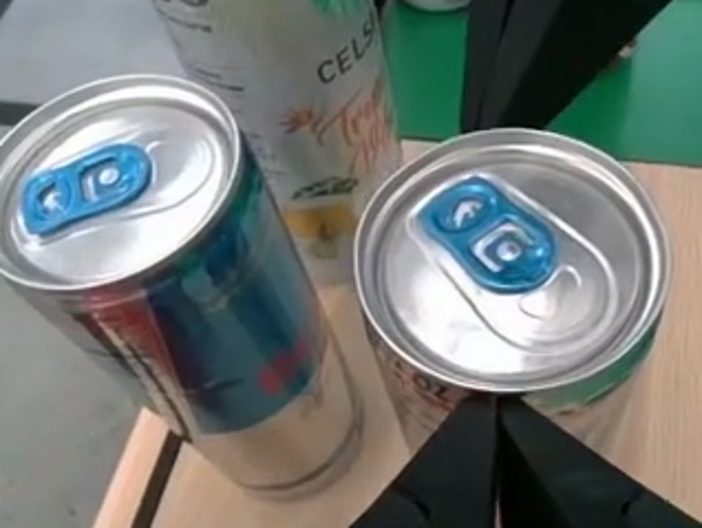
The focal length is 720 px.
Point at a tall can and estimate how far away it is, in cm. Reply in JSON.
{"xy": [126, 222], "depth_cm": 13.0}
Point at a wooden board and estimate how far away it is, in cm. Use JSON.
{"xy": [692, 440], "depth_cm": 23.5}
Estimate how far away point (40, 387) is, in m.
1.160
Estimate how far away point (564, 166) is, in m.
0.123
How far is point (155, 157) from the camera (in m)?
0.136
